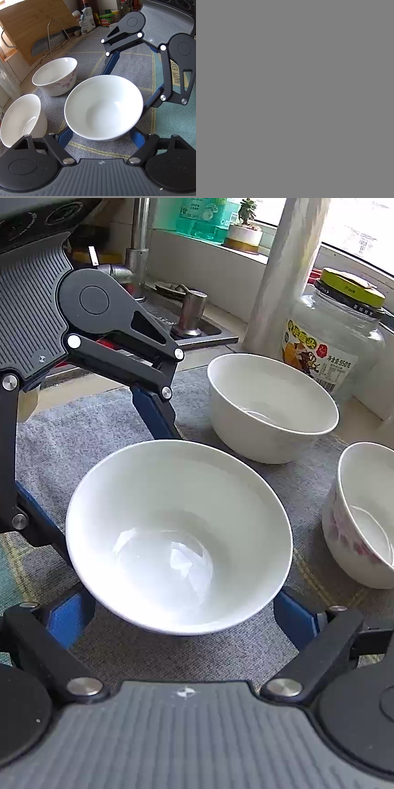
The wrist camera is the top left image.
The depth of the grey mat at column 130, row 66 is 280 mm.
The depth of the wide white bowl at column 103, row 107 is 181 mm.
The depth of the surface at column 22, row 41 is 259 mm.
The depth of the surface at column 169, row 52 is 109 mm.
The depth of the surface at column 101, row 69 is 289 mm.
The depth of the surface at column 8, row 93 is 261 mm.
